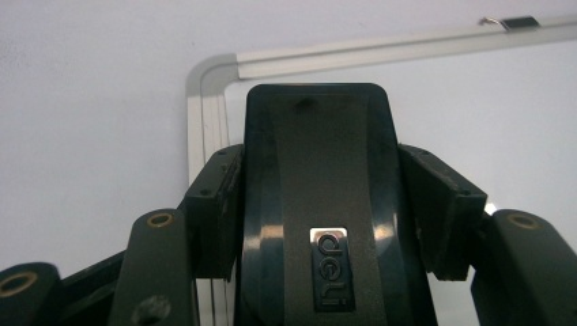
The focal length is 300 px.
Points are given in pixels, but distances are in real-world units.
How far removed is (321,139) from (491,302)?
0.191ft

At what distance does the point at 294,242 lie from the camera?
7.6cm

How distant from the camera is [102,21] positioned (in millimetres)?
179

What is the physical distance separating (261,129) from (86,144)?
0.313ft

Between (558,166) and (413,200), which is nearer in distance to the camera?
(413,200)

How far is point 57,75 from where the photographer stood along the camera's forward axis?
0.16 metres

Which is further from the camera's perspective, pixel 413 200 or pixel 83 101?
pixel 83 101

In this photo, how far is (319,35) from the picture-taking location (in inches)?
6.83

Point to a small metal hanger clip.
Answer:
(520,22)

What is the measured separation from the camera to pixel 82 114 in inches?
5.73

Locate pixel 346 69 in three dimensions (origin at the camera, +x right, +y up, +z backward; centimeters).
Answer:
(2.9, 4.7, -14.8)

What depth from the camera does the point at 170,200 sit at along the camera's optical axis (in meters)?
0.12

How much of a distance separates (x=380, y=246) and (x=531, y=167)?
0.10 meters

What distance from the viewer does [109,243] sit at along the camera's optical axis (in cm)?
11.6

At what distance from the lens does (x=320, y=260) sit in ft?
0.24

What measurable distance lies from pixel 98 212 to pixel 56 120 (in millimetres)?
59

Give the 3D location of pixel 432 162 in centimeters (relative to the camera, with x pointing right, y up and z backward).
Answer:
(4.0, 0.0, -8.3)
